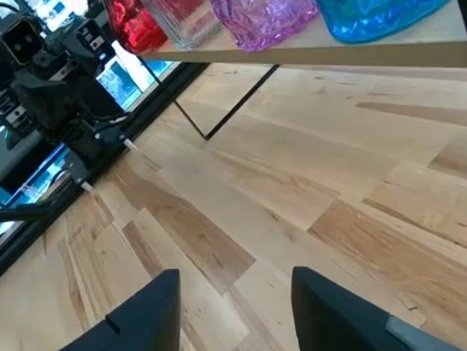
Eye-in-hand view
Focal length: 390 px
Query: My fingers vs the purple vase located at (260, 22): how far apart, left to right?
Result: Just about 23 mm to the right.
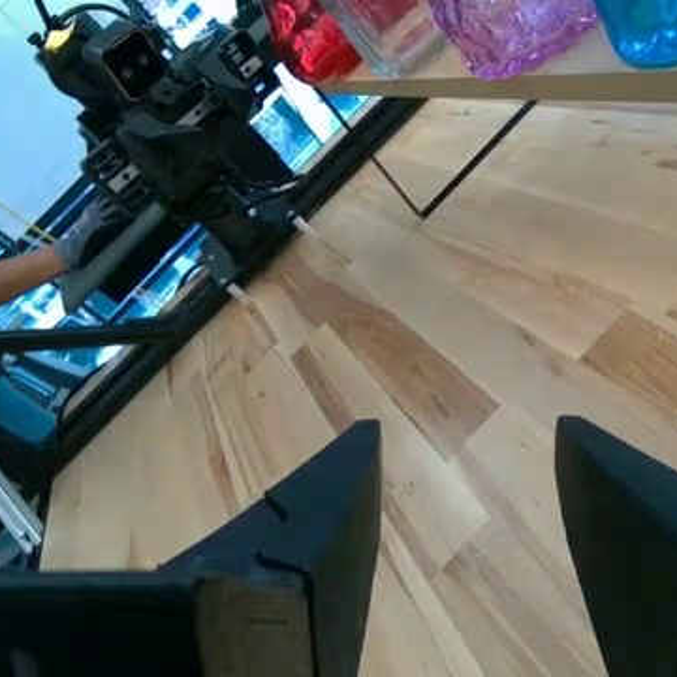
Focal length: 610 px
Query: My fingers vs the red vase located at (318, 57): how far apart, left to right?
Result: Just about 75 mm to the left.
